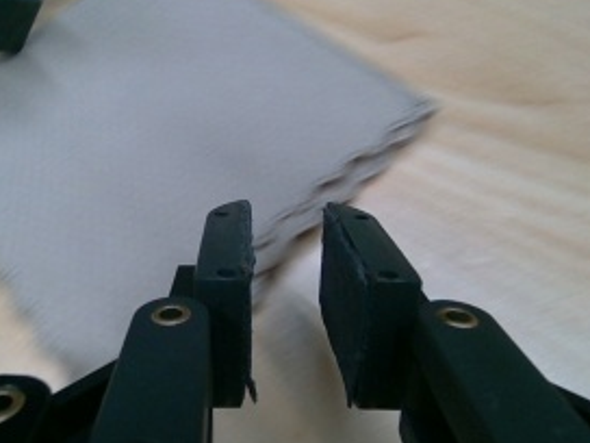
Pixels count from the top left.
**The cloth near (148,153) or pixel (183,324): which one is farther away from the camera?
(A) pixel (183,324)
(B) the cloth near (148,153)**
B

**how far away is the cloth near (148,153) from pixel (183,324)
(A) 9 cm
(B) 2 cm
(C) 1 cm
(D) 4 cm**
A

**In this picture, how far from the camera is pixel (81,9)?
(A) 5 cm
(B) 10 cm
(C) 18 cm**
C

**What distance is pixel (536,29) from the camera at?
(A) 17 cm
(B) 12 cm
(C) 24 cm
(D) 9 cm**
A

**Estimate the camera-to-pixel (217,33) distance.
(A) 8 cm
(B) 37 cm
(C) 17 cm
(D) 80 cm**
C

